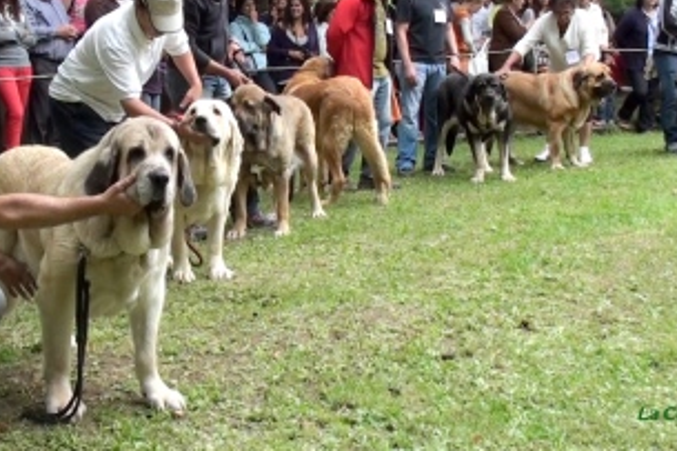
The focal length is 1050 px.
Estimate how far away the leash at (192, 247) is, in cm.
683.8
